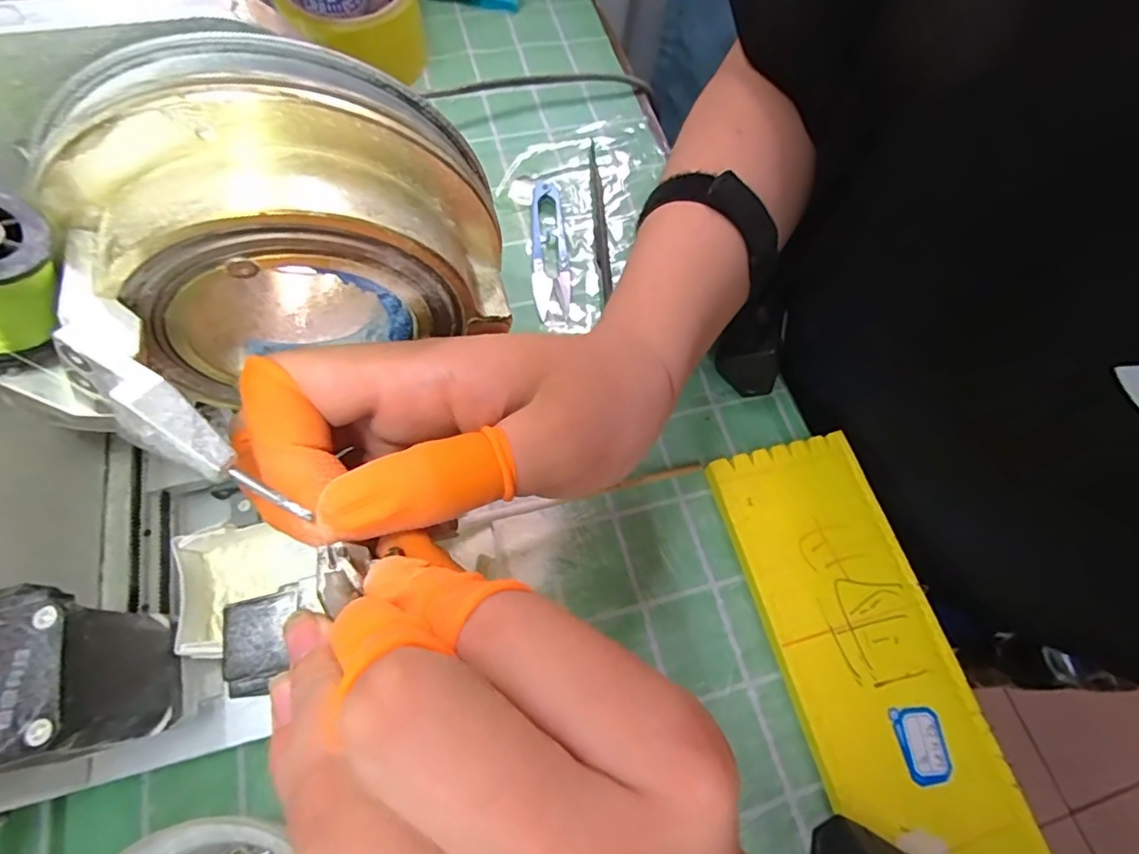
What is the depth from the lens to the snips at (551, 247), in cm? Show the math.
Edges: (547, 181), (553, 330)
True span across the line of sight ~ 9.9 cm
Span in the image = sqrt((553 - 547)**2 + (330 - 181)**2) = 149 px
Focal length ~ 560 px
Depth = focal length * true span / span in the image = 560 * 9.9 / 149 = 37.2 cm
